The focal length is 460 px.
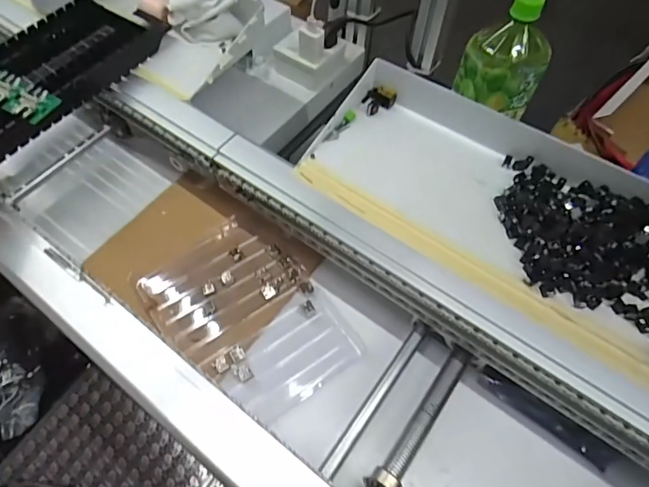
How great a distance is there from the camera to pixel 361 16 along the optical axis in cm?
74.1

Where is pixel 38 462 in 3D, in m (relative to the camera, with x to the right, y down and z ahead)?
(-0.361, 0.275, 0.572)

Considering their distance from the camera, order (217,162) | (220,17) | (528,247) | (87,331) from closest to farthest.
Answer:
1. (87,331)
2. (528,247)
3. (217,162)
4. (220,17)

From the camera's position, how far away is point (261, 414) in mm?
488

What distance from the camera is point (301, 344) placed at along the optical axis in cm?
52.5

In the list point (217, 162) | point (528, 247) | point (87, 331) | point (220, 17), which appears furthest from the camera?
point (220, 17)

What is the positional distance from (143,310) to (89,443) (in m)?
0.213

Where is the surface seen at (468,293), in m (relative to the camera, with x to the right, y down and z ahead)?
(0.134, 0.046, 0.445)

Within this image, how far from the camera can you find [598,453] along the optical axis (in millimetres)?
465

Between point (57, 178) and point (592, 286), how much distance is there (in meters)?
0.655

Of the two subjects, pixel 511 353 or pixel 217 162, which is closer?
pixel 511 353

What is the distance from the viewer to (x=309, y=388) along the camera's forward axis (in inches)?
19.85

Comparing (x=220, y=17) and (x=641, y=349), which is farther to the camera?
(x=220, y=17)

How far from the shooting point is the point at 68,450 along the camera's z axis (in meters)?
0.582

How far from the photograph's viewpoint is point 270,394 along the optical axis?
49.7 cm

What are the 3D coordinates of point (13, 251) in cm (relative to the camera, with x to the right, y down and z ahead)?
(-31.4, 0.8, 45.0)

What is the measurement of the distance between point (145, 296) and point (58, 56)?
345mm

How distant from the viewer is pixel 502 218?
0.476 meters

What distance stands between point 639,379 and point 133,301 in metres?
0.497

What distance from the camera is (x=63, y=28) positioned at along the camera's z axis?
585 mm

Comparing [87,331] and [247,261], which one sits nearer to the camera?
[87,331]

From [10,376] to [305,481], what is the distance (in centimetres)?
50.8

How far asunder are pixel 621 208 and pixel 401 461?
0.316 m
